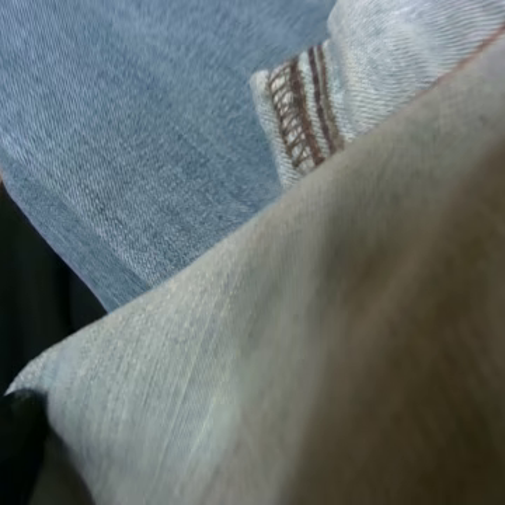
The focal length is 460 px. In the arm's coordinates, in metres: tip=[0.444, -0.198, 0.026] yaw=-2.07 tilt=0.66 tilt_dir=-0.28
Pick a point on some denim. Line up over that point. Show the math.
Denim: pixel (97, 83)
Where the gripper would land: (275, 397)
Offset right in the picture ≈ -0.066 m
Offset up in the picture ≈ 0.108 m
Picture right, in the arm's axes = (cos(yaw), sin(yaw)) = (cos(-2.07), sin(-2.07)) = (-0.479, -0.878)
Picture up, in the arm's axes = (-sin(yaw), cos(yaw)) = (0.878, -0.479)
Move = offset right * picture right + offset up * picture up = -0.066 * (-0.479, -0.878) + 0.108 * (0.878, -0.479) = (0.126, 0.006) m
Target = tip + move = (0.444, -0.198) + (0.126, 0.006) = (0.570, -0.192) m
Length of the move = sqrt(0.126^2 + 0.006^2) = 0.126 m
Lined up already (within 0.02 m)? 0.126 >= 0.02, so no
